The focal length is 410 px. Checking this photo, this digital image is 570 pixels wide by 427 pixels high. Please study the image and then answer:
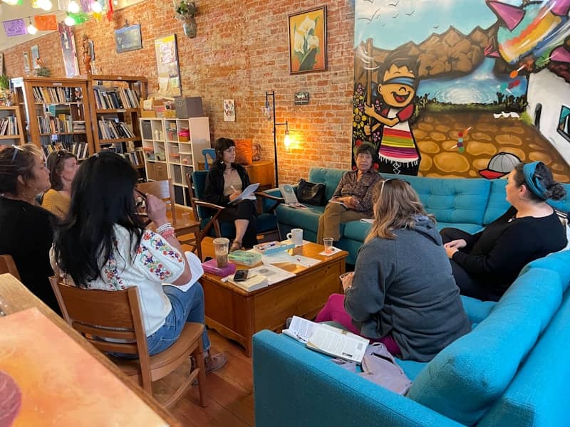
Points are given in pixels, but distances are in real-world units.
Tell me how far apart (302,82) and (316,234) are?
6.60 feet

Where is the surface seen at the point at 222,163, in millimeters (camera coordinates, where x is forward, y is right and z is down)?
(4277, -658, -531)

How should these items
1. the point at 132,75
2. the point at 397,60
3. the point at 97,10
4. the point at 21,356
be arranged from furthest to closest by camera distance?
the point at 132,75 > the point at 97,10 > the point at 397,60 > the point at 21,356

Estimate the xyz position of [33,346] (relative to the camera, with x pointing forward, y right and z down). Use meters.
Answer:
(0.75, -0.47, 0.25)

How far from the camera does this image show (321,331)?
5.85ft

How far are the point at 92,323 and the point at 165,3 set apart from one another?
6.26 meters

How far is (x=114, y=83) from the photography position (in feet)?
24.9

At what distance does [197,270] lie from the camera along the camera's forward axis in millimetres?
2018

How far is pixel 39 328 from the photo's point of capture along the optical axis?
818 millimetres

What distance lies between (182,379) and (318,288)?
107cm

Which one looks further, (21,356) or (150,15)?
(150,15)

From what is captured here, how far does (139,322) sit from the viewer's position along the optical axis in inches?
59.4

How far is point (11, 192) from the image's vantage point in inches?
79.9

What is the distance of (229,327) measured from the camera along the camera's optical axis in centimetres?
258

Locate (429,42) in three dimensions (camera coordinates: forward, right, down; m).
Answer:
(3.86, 1.37, -1.63)

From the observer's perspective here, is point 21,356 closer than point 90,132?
Yes

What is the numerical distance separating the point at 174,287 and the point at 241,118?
14.0ft

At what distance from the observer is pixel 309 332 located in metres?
1.80

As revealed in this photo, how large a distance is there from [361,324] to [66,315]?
124 centimetres

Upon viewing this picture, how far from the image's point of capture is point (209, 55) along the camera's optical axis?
605cm

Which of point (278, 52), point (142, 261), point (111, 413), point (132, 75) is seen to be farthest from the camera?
point (132, 75)

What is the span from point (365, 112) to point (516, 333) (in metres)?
3.58

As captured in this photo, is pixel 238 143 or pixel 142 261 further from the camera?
pixel 238 143
